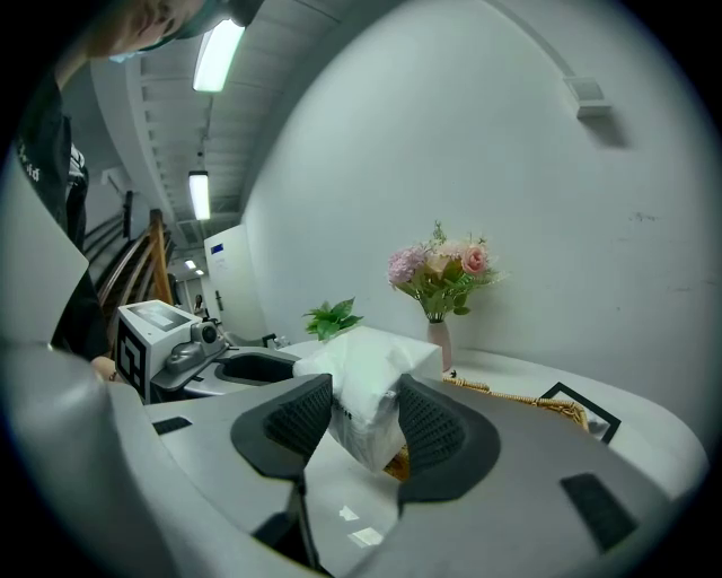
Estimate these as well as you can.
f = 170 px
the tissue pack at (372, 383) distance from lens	94 millimeters.
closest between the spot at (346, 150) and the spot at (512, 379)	The spot at (512, 379).
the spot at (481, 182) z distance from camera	327 millimeters.
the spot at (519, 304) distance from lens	326 millimeters.
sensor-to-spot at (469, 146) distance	313 millimeters.
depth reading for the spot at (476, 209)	354 millimeters.
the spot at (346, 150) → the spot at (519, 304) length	795 millimeters.
